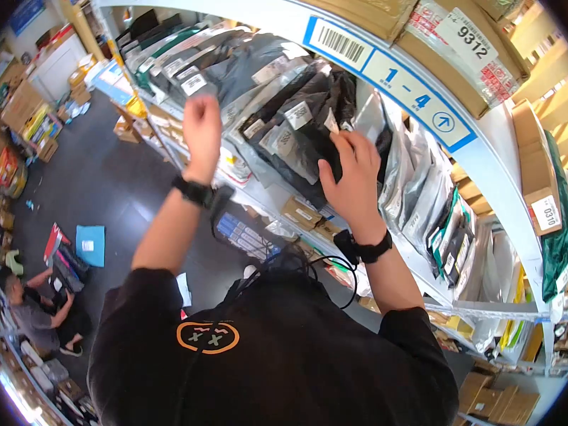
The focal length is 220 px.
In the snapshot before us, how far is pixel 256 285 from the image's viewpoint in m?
0.48

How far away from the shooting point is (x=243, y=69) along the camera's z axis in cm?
47.7

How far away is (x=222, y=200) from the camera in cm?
38.1

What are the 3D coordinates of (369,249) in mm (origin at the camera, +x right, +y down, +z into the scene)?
(144, 62, 345)

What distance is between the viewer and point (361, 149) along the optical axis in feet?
1.01

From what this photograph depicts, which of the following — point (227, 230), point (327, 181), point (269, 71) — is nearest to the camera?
point (327, 181)

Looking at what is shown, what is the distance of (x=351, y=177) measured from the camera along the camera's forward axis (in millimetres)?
314

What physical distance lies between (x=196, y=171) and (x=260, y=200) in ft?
1.83

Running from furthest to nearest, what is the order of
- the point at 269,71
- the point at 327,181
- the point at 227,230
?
the point at 227,230
the point at 269,71
the point at 327,181

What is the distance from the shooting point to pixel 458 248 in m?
0.50

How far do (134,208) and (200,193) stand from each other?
1417 mm

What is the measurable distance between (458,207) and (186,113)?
784mm

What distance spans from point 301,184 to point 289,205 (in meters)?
0.25

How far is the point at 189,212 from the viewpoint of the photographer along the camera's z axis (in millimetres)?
325

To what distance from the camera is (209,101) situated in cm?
31.6

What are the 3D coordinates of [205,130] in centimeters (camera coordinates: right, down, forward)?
(-12.3, -13.0, 31.1)

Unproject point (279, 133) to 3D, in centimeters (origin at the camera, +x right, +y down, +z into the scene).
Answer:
(-0.9, -16.6, 43.5)

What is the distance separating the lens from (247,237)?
4.600ft

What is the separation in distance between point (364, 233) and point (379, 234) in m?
0.03

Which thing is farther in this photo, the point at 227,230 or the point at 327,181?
the point at 227,230

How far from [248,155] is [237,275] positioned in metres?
1.01

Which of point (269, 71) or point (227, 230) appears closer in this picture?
point (269, 71)
